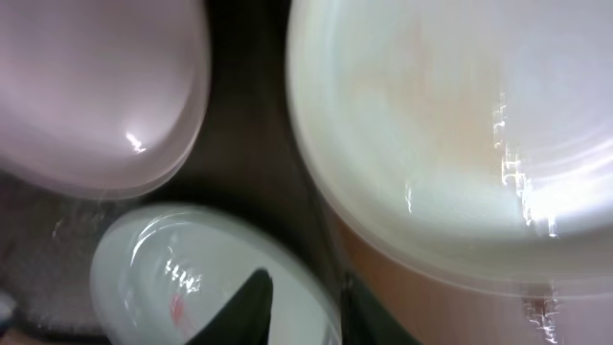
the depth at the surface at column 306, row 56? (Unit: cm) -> around 13.6 cm
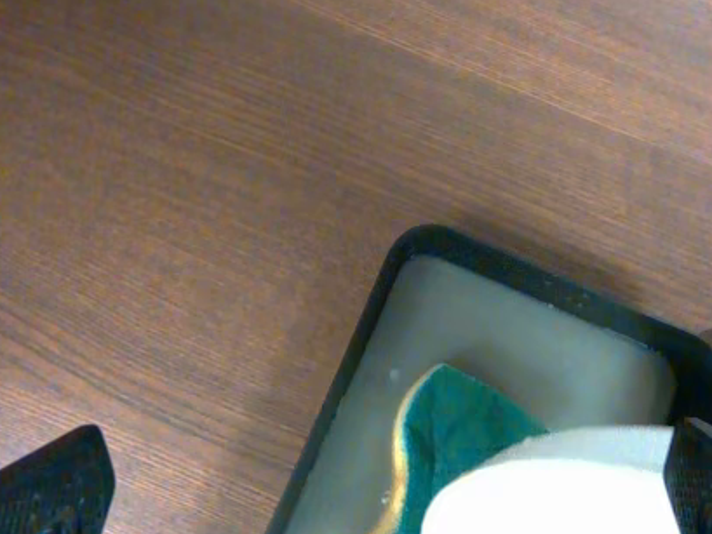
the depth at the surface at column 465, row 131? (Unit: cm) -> around 35.8 cm
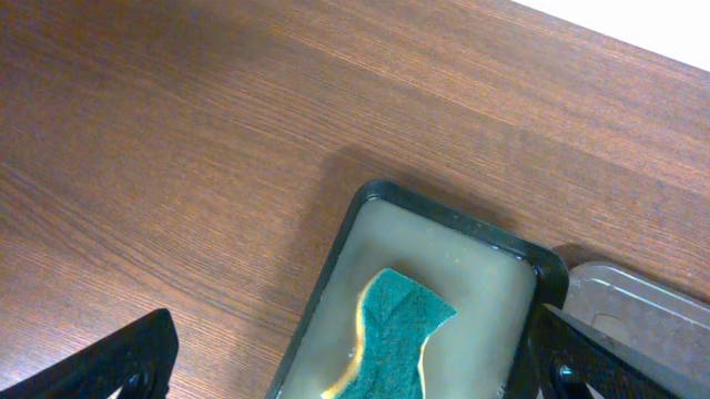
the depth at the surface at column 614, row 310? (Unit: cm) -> around 32.5 cm
